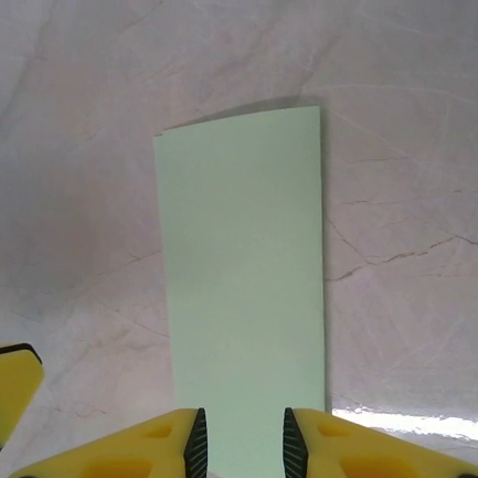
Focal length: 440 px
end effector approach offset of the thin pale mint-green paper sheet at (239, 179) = 14 cm
